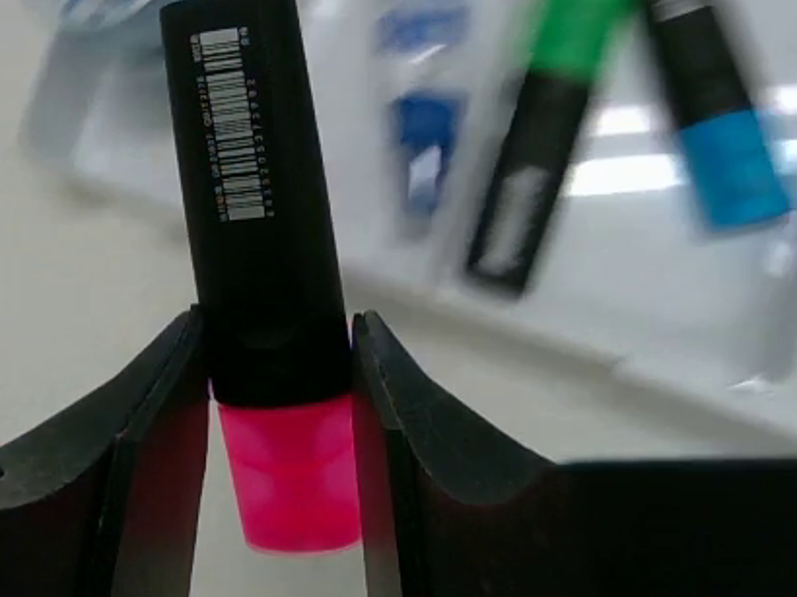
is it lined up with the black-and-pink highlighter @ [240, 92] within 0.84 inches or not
no
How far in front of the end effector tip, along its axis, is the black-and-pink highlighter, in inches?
~0.9 inches
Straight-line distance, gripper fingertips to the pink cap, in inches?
~1.0 inches
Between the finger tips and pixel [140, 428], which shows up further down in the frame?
pixel [140, 428]
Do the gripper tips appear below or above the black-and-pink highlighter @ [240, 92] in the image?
below
